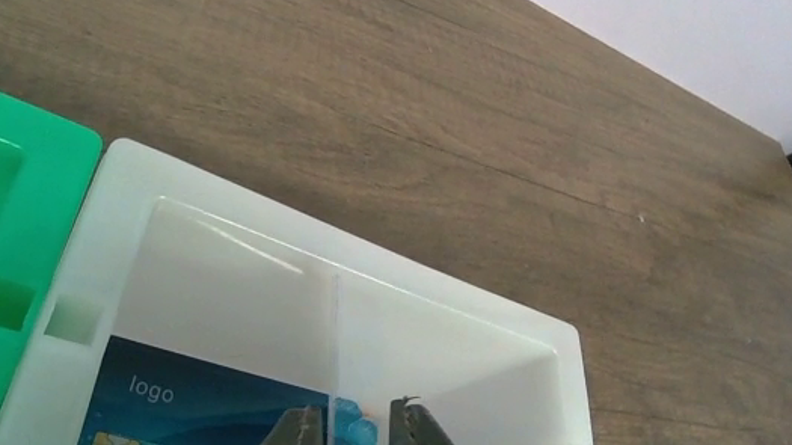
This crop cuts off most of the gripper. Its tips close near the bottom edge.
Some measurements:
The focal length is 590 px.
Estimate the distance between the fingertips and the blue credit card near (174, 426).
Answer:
75 mm.
